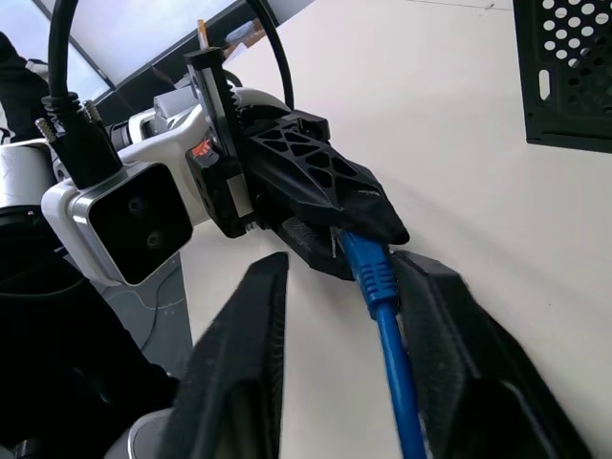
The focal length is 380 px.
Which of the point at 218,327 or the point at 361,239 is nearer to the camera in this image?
the point at 218,327

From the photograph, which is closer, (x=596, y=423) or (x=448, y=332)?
(x=448, y=332)

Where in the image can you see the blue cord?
(384, 320)

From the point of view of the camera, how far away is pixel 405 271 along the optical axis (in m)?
0.084

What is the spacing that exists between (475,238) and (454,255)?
0.016 meters

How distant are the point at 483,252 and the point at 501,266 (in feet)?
0.042

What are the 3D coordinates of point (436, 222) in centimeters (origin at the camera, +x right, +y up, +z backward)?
(8.2, 0.4, -22.9)

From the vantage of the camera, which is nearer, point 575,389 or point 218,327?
point 218,327

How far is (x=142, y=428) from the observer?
0.315 m

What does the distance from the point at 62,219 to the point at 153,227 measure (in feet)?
0.106

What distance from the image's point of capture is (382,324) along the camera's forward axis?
94mm

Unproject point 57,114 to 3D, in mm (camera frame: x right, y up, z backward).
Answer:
(-85, 40, -129)

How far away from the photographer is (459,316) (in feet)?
0.216

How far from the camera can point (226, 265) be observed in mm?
296

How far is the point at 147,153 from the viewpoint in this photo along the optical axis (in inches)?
6.86

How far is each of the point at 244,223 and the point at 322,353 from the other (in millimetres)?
91

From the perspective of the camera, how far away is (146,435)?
31.0cm

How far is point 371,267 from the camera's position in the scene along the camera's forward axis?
4.04 inches
